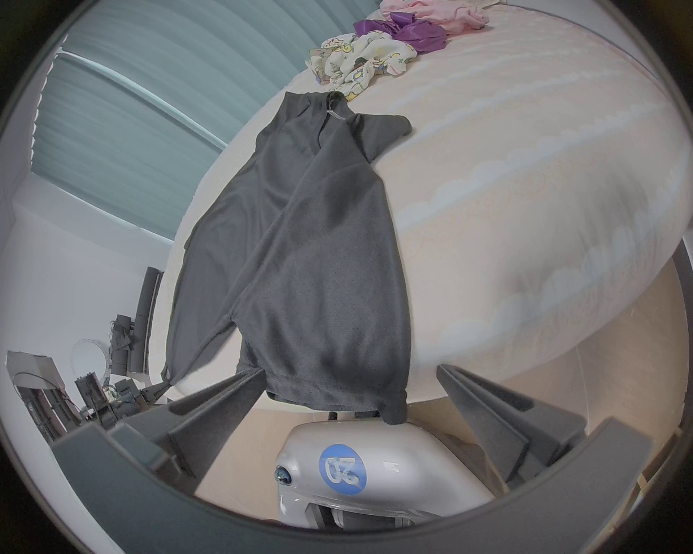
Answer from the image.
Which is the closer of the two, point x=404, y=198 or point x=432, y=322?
Point x=432, y=322
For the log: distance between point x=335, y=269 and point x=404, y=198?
Approx. 6.8 centimeters
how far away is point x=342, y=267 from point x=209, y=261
Approx. 31.2 centimeters
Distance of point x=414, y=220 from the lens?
Approx. 11.1 centimeters
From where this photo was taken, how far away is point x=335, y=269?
Approx. 12.6 centimeters
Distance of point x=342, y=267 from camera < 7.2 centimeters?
Nope
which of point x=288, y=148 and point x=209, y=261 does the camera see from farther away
Point x=209, y=261
